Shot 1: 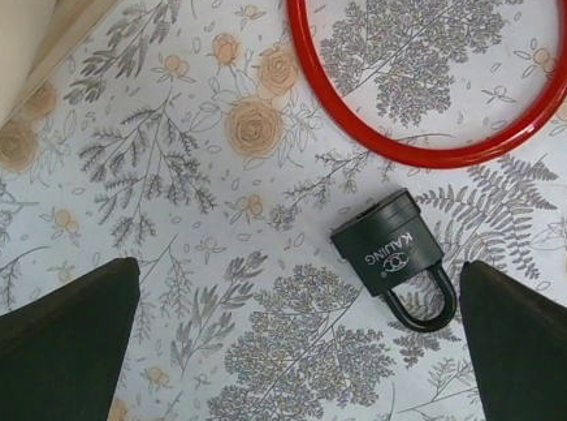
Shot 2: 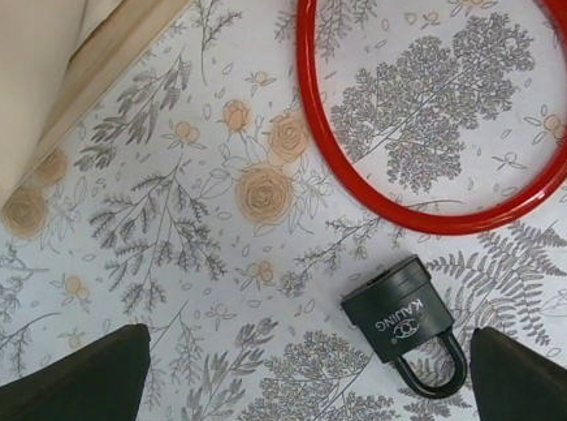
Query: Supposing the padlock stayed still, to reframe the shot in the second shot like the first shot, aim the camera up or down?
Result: Down.
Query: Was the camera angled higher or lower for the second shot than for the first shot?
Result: Higher.
